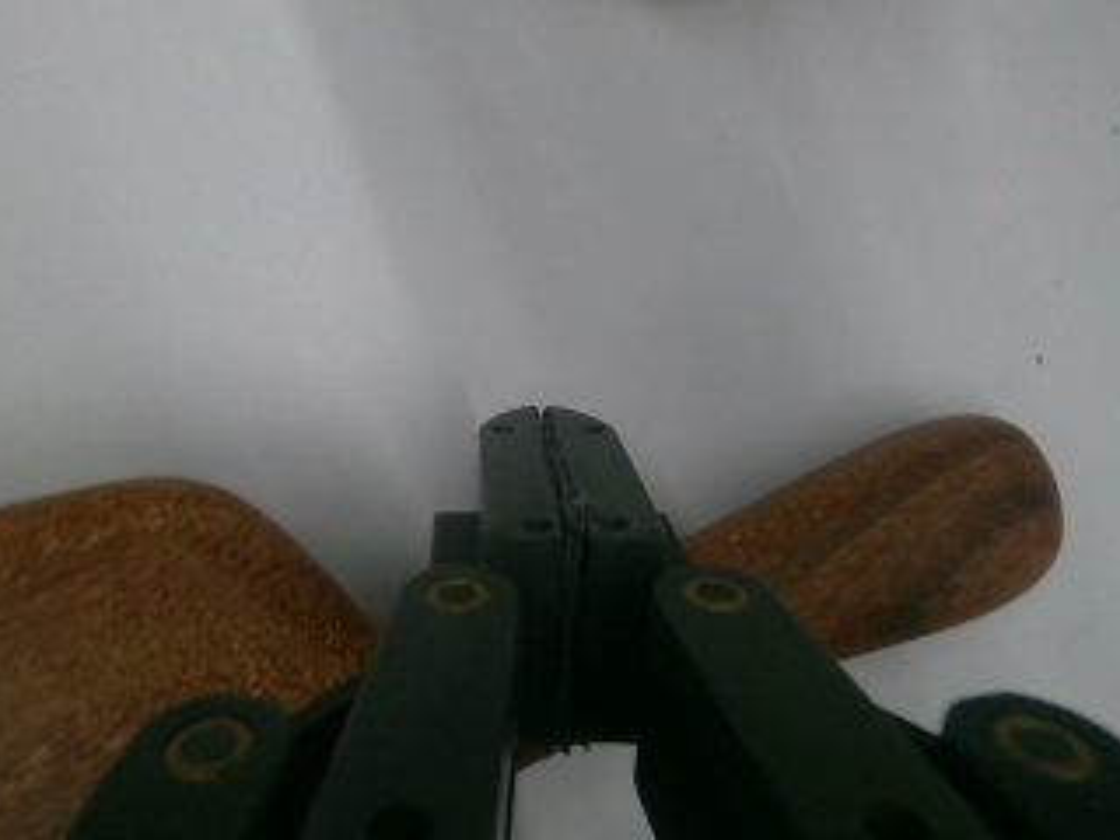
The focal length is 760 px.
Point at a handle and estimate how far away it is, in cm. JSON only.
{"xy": [890, 526], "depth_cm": 9.9}
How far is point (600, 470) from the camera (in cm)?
8.8
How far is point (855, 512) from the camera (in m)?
0.10
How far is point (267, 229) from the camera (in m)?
0.12
